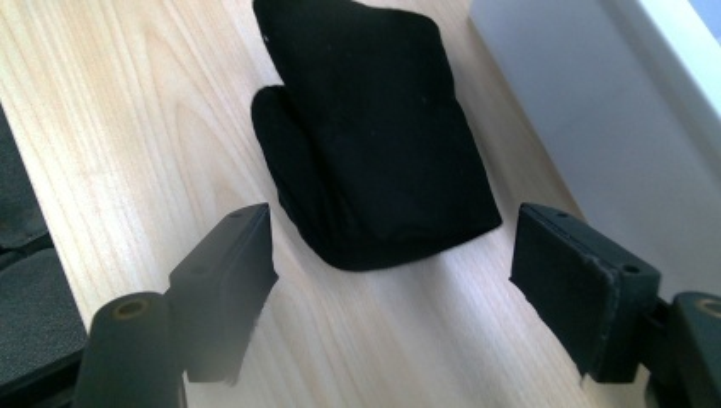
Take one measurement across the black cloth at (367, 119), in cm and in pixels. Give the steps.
Real size: about 7.8 cm
Edge pixels: (264, 153), (453, 91)
Size in the image = sqrt((453 - 264)^2 + (153 - 91)^2) = 199 px
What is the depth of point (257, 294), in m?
0.088
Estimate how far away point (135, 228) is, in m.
0.154
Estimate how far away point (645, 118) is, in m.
0.100
